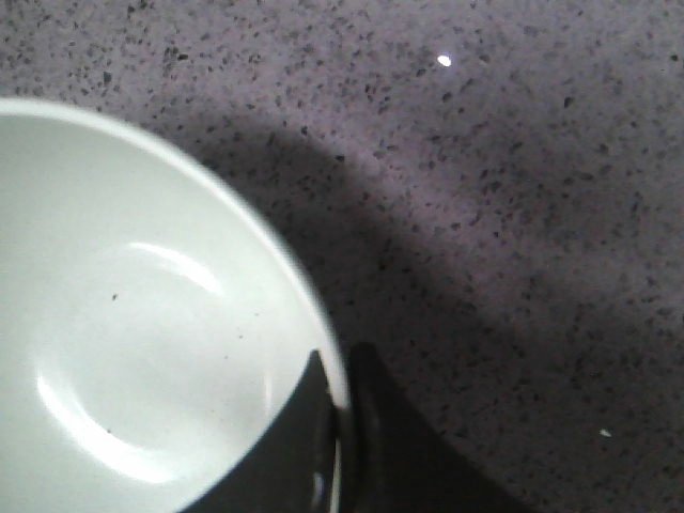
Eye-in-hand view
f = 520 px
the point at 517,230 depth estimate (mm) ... 150
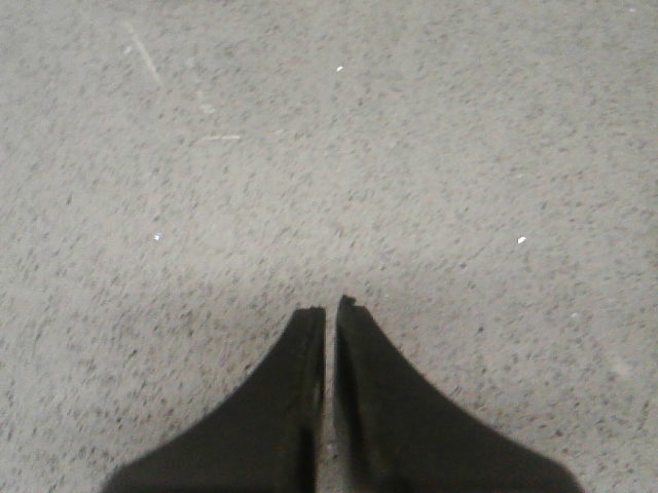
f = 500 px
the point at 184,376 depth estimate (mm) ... 235
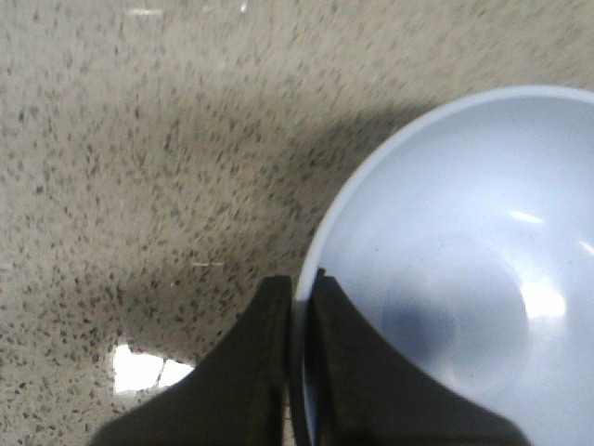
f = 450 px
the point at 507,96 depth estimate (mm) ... 122
